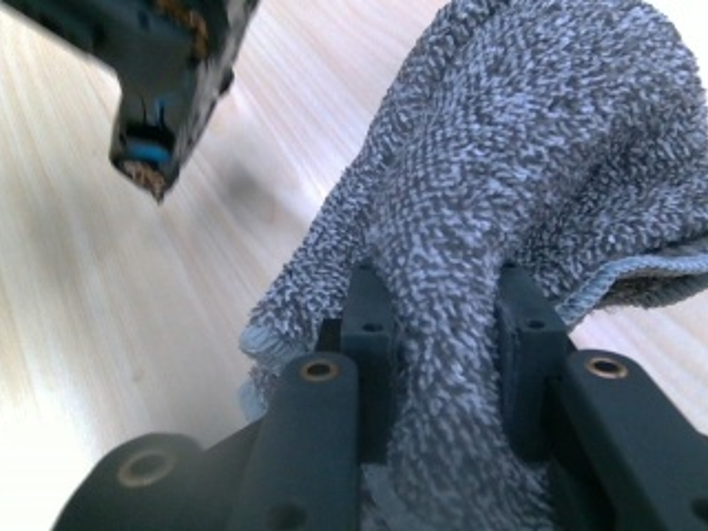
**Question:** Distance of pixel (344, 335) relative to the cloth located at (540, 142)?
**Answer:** ~0.048 m

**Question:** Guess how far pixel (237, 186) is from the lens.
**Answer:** ~0.264 m

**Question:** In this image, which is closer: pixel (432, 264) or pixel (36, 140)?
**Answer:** pixel (432, 264)

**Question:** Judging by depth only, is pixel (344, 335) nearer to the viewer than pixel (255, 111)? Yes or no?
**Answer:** yes

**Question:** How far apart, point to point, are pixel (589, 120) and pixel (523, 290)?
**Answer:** ~0.033 m

